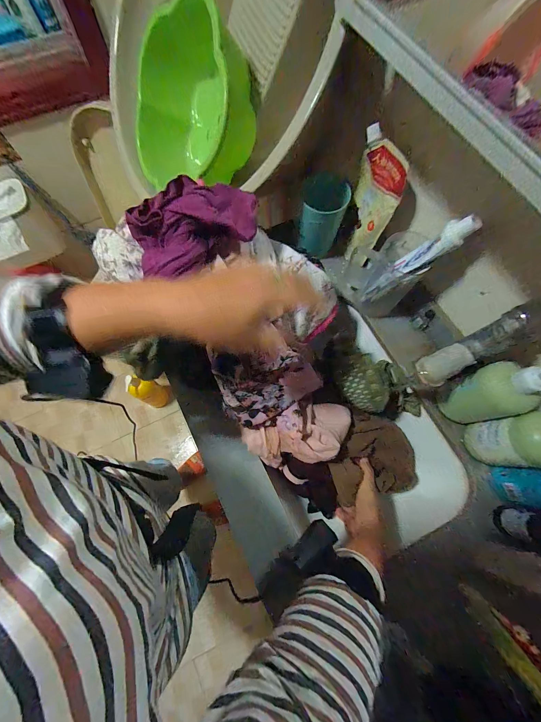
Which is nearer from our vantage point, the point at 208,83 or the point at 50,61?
the point at 208,83

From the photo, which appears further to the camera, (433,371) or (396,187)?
(396,187)

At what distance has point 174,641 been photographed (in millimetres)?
337

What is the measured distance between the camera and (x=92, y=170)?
944mm

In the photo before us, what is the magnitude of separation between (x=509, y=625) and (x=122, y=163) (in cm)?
138.7

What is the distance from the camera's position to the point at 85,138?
0.833 metres

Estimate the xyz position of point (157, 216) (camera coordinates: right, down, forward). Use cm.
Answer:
(-13.5, -16.8, 32.3)

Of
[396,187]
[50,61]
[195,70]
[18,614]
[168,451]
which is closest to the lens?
[18,614]

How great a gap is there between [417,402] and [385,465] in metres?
0.122

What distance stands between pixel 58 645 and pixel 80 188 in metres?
1.325

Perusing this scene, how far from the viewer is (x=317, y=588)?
0.920 ft

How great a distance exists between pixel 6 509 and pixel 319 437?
0.346 metres

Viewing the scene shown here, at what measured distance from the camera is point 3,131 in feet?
2.677

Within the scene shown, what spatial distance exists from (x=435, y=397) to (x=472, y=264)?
20.9cm

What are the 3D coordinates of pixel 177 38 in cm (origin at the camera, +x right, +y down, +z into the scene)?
(-15.7, -53.3, 47.3)

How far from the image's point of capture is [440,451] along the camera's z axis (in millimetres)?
536

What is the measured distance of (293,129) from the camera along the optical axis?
38.0cm

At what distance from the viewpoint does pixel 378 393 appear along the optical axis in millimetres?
423

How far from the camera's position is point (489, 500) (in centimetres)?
43.1

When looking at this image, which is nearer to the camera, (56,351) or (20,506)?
(20,506)

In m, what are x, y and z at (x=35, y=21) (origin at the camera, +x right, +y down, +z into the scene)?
(-0.770, -1.097, 0.899)

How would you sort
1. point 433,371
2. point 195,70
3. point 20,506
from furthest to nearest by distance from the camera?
1. point 195,70
2. point 433,371
3. point 20,506

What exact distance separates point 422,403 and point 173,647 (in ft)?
1.686
